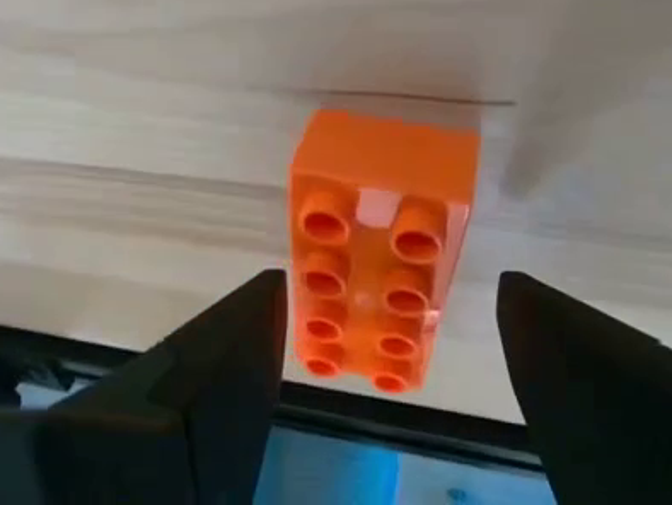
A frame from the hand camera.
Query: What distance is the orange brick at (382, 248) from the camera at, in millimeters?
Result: 99 mm
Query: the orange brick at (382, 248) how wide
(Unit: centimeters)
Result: 3.1 cm
